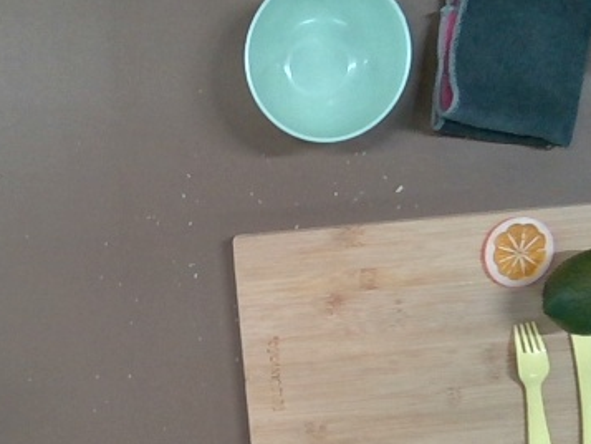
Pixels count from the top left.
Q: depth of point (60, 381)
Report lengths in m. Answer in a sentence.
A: The depth of point (60, 381) is 0.539 m.
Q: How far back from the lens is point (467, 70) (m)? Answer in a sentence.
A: The distance between the lens and point (467, 70) is 0.520 m.
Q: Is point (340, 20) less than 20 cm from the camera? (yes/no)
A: no
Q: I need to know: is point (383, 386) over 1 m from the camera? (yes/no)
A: no
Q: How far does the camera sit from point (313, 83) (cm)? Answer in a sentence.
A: Point (313, 83) sits 52.2 cm from the camera.
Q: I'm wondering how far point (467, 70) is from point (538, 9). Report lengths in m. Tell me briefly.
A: Straight-line distance, point (538, 9) to point (467, 70): 0.072 m.
